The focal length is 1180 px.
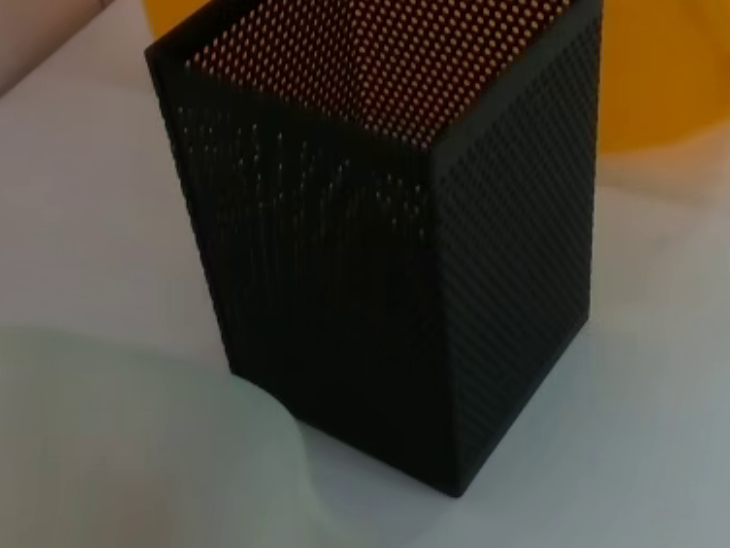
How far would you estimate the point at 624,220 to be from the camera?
0.352 m

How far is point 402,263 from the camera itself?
0.237 meters

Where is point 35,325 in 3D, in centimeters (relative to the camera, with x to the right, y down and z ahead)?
(-9.5, 1.5, 34.4)

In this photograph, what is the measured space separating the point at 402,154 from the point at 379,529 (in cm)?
10.6

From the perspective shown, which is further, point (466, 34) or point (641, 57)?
point (641, 57)

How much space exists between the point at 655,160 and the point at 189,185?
0.556ft

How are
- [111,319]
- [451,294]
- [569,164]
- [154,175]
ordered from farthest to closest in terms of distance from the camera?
1. [154,175]
2. [111,319]
3. [569,164]
4. [451,294]

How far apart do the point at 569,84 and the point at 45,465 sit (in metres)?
0.163

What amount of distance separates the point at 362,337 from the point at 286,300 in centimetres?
2.1

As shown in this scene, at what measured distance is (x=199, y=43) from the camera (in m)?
0.254

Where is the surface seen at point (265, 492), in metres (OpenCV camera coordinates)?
(-0.024, 0.054, 0.293)

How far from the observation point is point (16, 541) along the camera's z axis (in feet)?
0.953

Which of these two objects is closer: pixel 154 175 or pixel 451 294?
pixel 451 294

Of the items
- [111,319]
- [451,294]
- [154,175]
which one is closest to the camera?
[451,294]

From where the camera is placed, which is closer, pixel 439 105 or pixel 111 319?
pixel 439 105

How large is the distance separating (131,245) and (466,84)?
0.128 metres

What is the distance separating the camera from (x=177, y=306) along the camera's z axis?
34.4 centimetres

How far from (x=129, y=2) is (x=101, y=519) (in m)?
0.251

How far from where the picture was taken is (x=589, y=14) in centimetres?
24.8

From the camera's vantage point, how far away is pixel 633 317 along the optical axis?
1.062ft

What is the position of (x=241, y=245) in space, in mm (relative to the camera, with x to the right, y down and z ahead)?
(-28, -6, 268)

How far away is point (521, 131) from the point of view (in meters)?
0.240

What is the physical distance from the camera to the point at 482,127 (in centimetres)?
22.5
